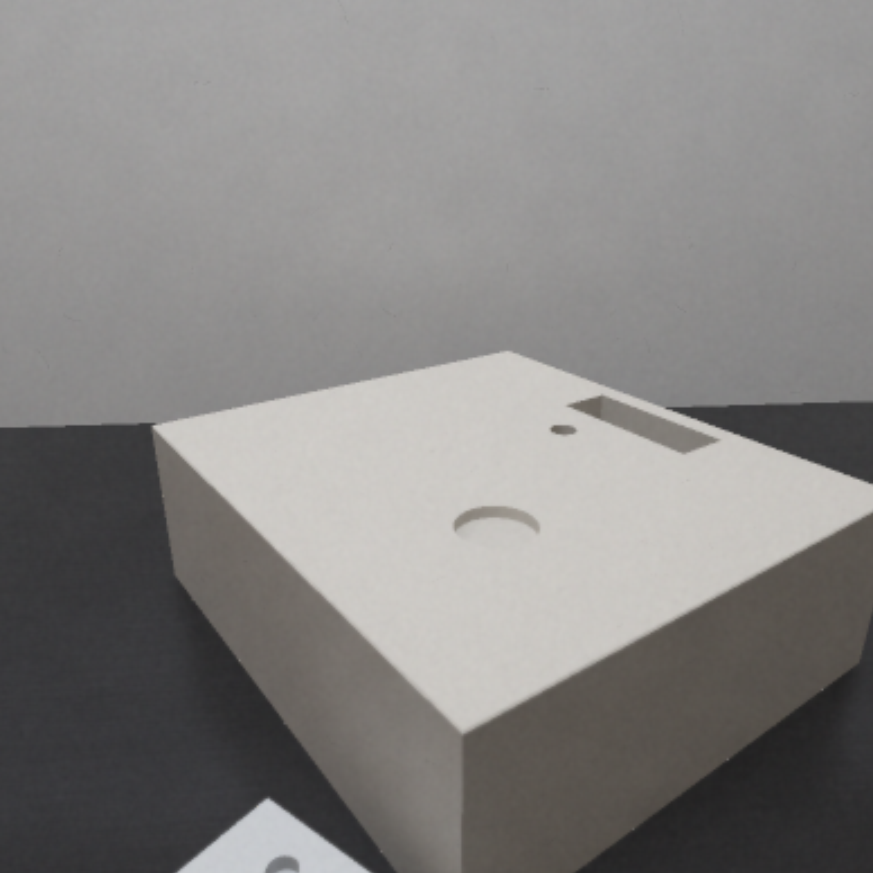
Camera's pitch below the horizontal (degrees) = 23
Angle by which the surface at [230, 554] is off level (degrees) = 90
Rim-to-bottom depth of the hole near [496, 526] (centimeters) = 0.4
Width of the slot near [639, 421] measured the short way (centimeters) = 2.2
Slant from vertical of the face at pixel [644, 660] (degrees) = 0
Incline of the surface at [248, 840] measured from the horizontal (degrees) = 0
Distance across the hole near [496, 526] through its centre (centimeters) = 2.5
